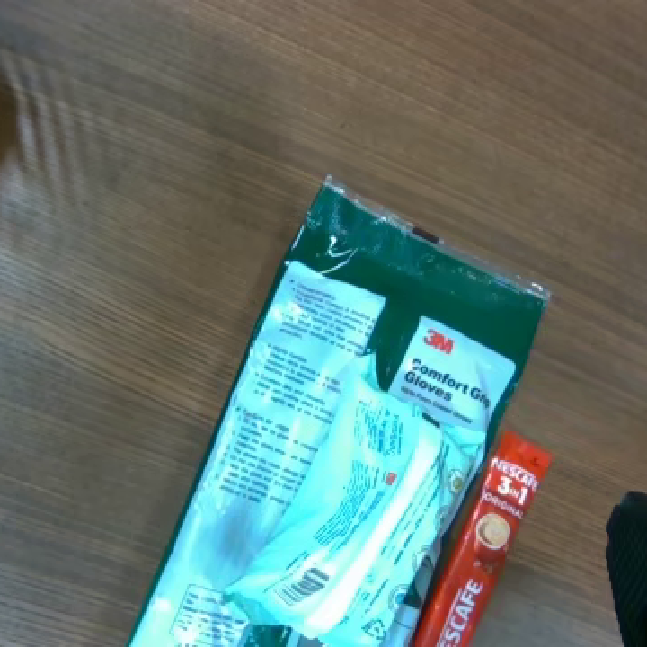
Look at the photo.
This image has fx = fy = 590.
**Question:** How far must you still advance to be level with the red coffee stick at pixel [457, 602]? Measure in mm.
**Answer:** 125

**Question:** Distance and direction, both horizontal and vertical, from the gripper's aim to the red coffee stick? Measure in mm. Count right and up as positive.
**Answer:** (75, -176)

